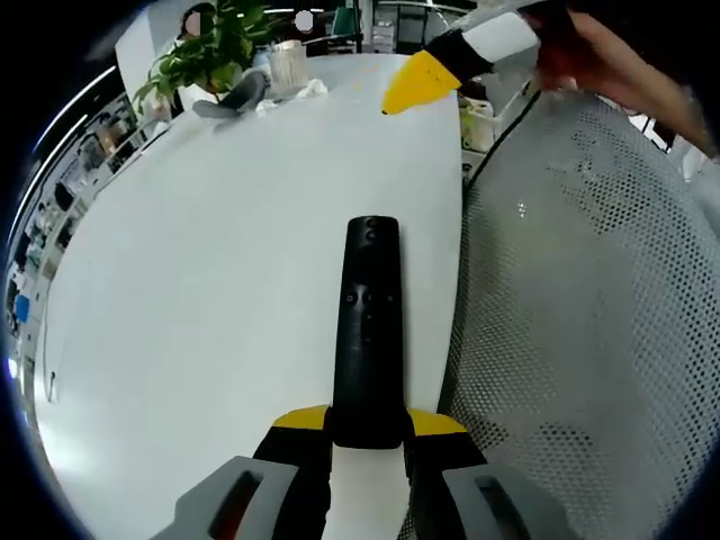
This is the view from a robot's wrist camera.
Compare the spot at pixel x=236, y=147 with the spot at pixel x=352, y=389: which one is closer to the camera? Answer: spot at pixel x=352, y=389
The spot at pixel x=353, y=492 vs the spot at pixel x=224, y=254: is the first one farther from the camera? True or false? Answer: false
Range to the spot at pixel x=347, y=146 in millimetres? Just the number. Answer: 244
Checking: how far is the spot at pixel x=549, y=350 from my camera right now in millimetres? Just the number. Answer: 105
